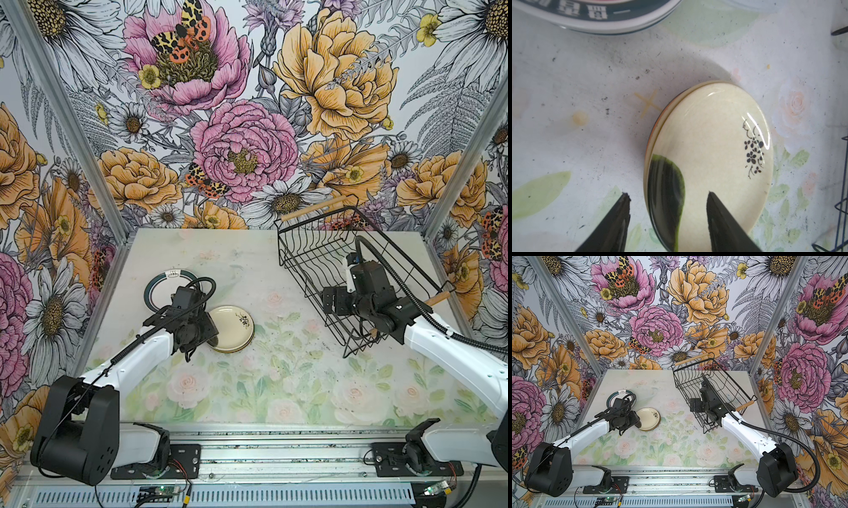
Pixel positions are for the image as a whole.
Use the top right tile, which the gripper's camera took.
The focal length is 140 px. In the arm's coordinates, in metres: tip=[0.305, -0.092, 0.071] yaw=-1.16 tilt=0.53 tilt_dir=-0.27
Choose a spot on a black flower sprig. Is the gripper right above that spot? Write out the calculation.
Black flower sprig: at (751, 157)
Where the gripper would land: (659, 188)
Error right in the picture ≈ 0.120 m
Error up in the picture ≈ 0.005 m
Picture right, in the arm's axes = (cos(yaw), sin(yaw)) = (cos(-1.16), sin(-1.16)) = (0.399, -0.917)
Picture up, in the arm's axes = (-sin(yaw), cos(yaw)) = (0.917, 0.399)
Move = error right × picture right + error up × picture up = 0.120 × (0.399, -0.917) + 0.005 × (0.917, 0.399) = (0.052, -0.108) m
Target = tip + move = (0.305, -0.092) + (0.052, -0.108) = (0.357, -0.200) m
Distance to move = √(0.052² + (-0.108)²) = 0.120 m
Lined up (within 0.02 m)? 0.120 ≥ 0.02, so no
